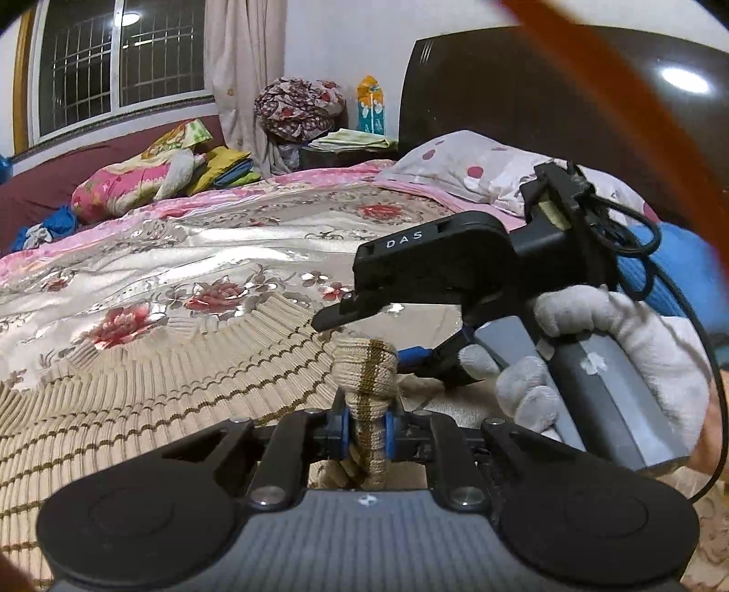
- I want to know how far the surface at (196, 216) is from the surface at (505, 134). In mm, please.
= 959
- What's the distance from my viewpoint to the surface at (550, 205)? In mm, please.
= 159
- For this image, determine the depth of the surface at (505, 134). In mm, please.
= 939
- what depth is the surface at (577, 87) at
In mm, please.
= 689
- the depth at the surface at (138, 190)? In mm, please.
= 1174
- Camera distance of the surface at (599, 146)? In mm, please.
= 697
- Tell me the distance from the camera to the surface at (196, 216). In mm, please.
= 693
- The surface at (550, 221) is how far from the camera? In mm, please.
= 153
